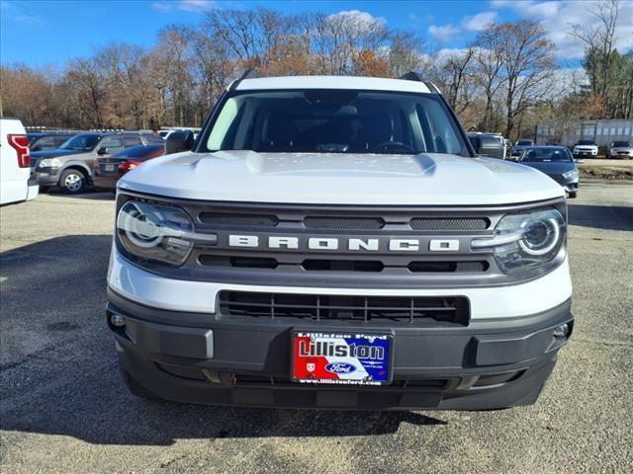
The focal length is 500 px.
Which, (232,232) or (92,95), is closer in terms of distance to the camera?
(232,232)

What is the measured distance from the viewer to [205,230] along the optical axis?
201 centimetres

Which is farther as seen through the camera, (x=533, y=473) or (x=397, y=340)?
(x=533, y=473)

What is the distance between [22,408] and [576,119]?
64283 millimetres

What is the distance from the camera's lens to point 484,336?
1.98 m

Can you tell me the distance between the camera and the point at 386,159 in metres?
2.80

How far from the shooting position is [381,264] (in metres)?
2.00

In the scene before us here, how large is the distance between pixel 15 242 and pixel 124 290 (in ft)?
21.6

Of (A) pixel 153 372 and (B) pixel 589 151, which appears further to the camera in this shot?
(B) pixel 589 151

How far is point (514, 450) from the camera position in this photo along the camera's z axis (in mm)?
2557

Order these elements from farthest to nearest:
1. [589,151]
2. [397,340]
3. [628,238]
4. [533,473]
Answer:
[589,151]
[628,238]
[533,473]
[397,340]

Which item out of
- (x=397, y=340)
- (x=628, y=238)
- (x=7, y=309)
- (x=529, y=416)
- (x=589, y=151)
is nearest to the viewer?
(x=397, y=340)

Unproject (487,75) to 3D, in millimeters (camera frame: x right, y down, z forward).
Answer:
(20633, -19556, 61031)

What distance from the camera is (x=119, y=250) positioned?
221cm

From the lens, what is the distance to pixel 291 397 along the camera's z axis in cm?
212

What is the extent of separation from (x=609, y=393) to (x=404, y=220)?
2.16 m

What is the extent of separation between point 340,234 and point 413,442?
4.30ft

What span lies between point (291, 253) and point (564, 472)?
1.69 metres

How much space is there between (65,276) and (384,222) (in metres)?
4.84

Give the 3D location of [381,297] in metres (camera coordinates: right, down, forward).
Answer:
(0.25, 0.24, 1.98)

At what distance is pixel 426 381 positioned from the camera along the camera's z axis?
6.82 feet

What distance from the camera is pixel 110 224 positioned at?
9289mm

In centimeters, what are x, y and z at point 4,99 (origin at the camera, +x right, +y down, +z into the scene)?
(-4699, -2078, 7600)
